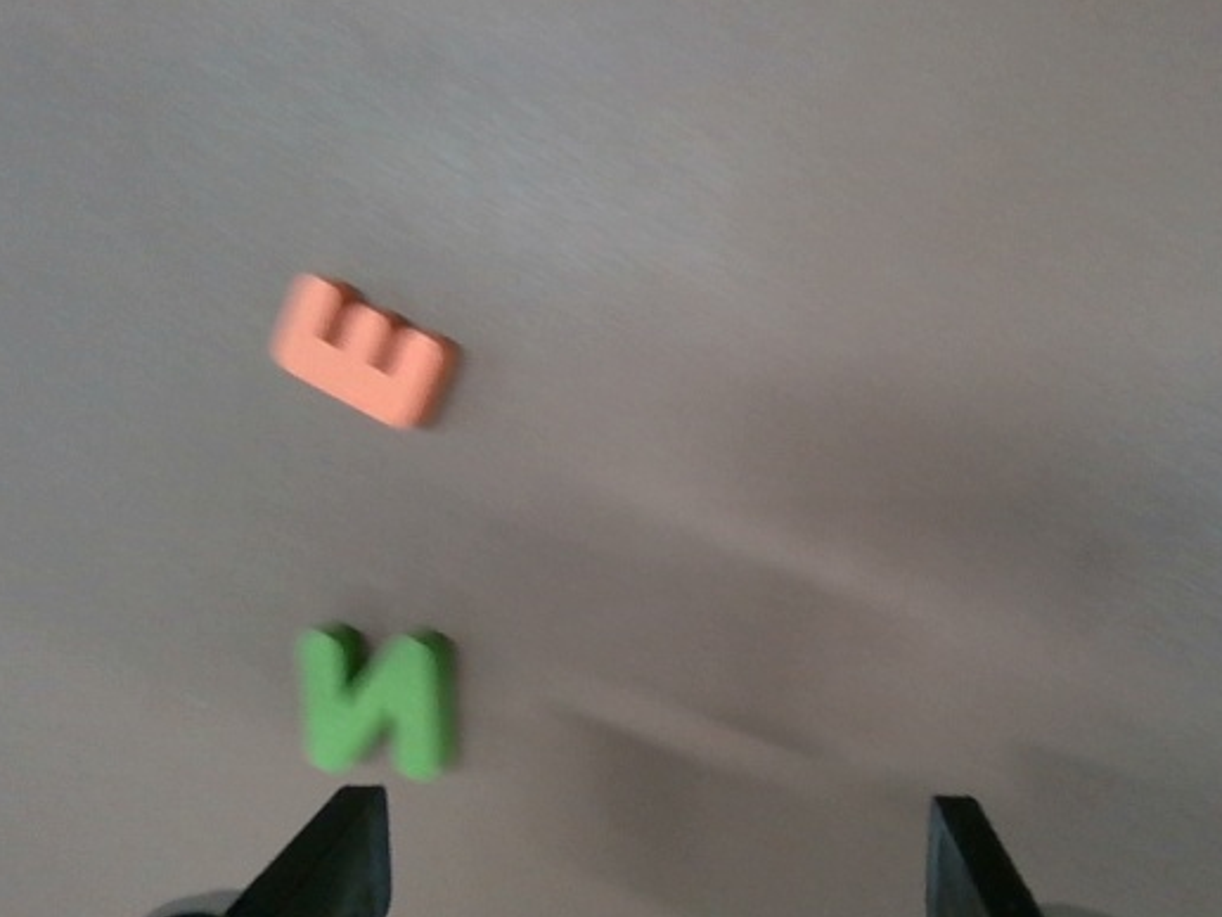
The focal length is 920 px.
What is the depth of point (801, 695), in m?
0.19
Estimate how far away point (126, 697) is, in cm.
21.1
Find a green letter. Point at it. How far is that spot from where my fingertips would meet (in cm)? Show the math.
Where the fingertips would meet: pixel (660, 838), depth ~ 16.4 cm
Green letter: pixel (396, 695), depth ~ 19.3 cm
Forward = object depth - fingertip depth = 19.3 - 16.4 = 2.9 cm
Right of the fingertips ~ -5.7 cm
Down from the fingertips ~ -1.9 cm
Distance = sqrt(forward**2 + right**2 + down**2) = sqrt(2.9**2 + (-5.7)**2 + (-1.9)**2) = 6.7 cm
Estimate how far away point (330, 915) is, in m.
0.13
